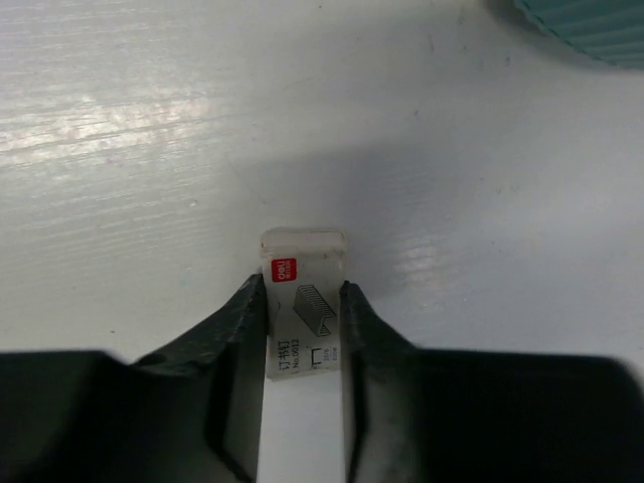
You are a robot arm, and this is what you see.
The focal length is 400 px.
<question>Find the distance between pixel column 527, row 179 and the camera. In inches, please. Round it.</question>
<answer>Around 6 in.</answer>
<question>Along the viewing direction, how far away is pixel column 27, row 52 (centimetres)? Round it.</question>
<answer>Roughly 11 cm from the viewpoint.</answer>
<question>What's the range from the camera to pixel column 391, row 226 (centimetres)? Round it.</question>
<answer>The depth is 15 cm.</answer>
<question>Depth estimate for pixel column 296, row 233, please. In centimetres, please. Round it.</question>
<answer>Approximately 13 cm.</answer>
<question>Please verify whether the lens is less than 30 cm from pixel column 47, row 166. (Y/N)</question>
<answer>Y</answer>
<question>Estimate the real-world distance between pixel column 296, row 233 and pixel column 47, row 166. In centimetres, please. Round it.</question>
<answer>Close to 8 cm.</answer>
